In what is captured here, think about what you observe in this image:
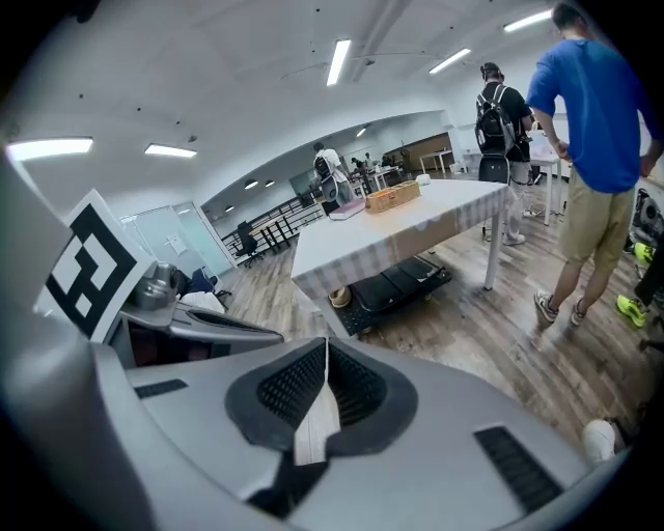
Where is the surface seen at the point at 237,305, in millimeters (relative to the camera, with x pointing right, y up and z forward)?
(-1442, -653, 2159)

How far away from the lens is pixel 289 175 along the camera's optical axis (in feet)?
14.524

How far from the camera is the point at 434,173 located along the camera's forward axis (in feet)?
14.204

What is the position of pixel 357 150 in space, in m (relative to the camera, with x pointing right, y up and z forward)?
(0.957, 4.068, 4.945)

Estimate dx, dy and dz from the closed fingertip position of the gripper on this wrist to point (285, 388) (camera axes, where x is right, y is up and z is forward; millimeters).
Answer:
(-16, -10, -42)

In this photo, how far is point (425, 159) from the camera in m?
4.576

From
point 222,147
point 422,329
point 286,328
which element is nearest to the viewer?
point 422,329

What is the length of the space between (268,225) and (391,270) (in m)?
2.828

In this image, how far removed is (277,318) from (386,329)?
109.3cm

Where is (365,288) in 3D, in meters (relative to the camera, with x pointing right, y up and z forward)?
(0.262, -0.196, 1.158)

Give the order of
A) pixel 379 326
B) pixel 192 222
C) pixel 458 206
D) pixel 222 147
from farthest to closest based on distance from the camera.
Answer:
pixel 192 222, pixel 222 147, pixel 379 326, pixel 458 206

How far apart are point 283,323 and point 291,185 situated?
14.432 ft

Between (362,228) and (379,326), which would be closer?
(362,228)

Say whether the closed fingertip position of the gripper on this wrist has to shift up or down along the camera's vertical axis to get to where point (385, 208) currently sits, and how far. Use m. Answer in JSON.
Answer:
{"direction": "up", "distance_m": 0.332}

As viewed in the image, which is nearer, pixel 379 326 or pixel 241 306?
pixel 379 326

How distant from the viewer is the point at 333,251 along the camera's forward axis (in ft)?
1.956

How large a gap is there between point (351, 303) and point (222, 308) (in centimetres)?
197.0

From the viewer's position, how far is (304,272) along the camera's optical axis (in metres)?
0.545

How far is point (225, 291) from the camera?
104.38 inches

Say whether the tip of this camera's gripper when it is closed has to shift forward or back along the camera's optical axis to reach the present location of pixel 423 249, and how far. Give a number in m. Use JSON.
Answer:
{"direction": "forward", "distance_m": 0.461}

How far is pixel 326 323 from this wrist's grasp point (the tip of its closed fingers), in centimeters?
123.3

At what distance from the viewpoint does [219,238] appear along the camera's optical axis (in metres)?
3.572

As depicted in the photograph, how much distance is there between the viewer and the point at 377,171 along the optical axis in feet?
12.347

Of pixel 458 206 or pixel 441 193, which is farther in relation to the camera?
pixel 441 193

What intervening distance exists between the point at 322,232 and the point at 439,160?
5977mm

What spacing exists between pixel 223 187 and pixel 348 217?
12.696ft

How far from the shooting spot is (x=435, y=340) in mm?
775
